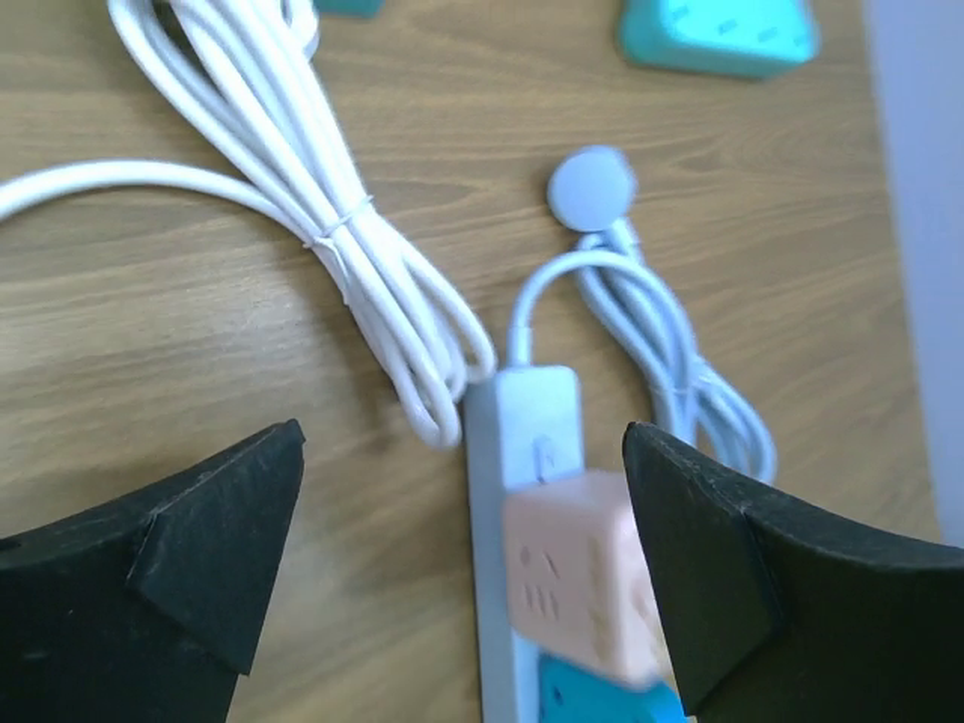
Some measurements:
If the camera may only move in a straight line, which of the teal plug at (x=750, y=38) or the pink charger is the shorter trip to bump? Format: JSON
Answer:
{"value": "the pink charger"}
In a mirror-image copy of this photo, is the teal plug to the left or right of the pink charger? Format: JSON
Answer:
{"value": "left"}
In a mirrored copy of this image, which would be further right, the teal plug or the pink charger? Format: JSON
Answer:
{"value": "the pink charger"}
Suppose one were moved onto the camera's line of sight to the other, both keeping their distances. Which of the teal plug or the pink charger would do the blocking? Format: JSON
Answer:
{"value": "the pink charger"}
